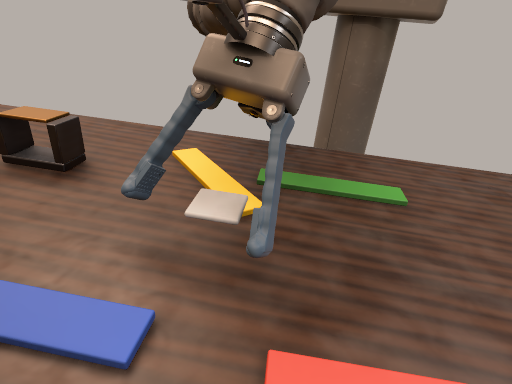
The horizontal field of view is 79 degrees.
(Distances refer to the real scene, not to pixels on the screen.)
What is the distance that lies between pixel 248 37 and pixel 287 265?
214mm

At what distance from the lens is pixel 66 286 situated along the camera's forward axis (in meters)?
0.27

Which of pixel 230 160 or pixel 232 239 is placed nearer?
pixel 232 239

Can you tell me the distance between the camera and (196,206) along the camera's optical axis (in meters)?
0.28

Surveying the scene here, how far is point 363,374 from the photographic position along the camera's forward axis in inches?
8.36

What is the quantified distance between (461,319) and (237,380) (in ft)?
0.67

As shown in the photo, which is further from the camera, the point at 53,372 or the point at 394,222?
the point at 394,222

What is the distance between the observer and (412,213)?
434 mm

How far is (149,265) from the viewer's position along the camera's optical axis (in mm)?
299

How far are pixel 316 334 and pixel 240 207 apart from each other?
0.407ft

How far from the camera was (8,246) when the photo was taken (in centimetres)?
30.5

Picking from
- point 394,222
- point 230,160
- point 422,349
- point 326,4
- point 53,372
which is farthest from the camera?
point 230,160

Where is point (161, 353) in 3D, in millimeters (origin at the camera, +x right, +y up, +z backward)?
(-67, -115, -222)

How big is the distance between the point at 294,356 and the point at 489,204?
1.420 ft

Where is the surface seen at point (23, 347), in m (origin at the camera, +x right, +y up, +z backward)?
(-0.162, -0.108, -0.217)

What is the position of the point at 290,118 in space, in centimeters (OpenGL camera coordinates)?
(2.9, 6.3, -26.6)

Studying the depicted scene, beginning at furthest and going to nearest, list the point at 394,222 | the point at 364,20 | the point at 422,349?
1. the point at 364,20
2. the point at 394,222
3. the point at 422,349

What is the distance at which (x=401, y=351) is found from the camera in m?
0.24

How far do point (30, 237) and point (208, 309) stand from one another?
0.21 m

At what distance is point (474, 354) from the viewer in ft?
0.80

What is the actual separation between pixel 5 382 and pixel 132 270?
11.4cm

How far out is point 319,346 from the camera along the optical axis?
23.8 cm

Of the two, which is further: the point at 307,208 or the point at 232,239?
the point at 307,208
